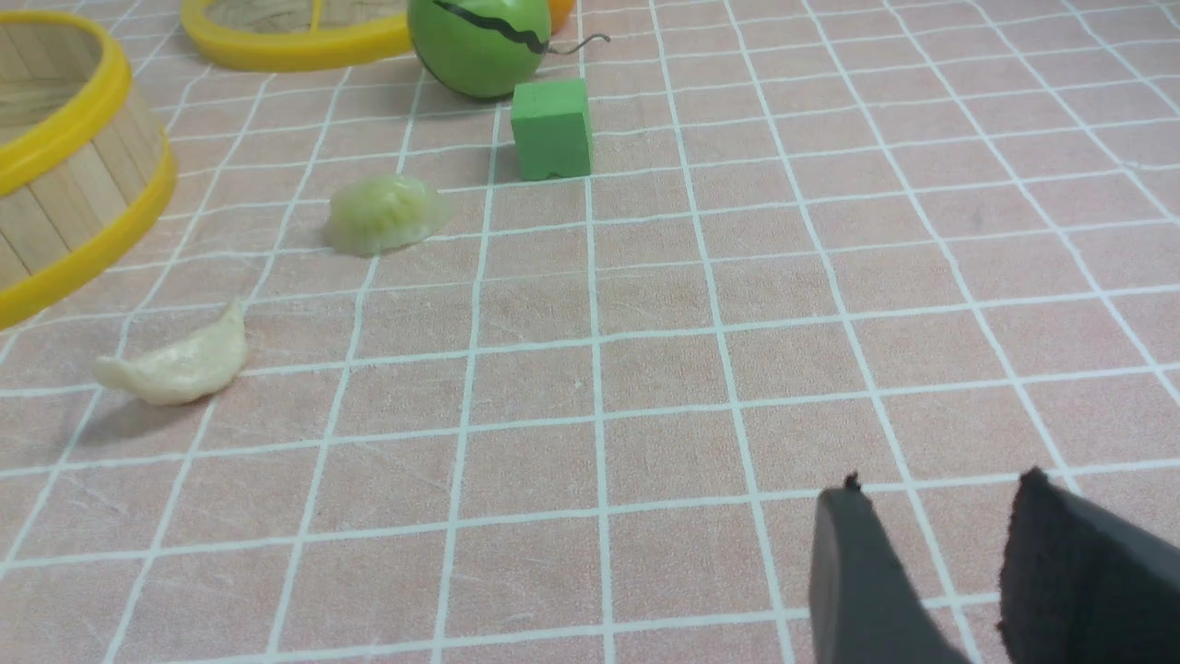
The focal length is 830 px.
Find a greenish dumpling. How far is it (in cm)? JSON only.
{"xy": [387, 214], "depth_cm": 37.2}
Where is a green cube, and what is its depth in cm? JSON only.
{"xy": [552, 127], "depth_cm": 38.9}
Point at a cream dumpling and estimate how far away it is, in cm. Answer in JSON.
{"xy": [180, 363], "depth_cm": 30.7}
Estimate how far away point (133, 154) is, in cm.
39.8
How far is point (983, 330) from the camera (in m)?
0.309
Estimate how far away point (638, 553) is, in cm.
25.4
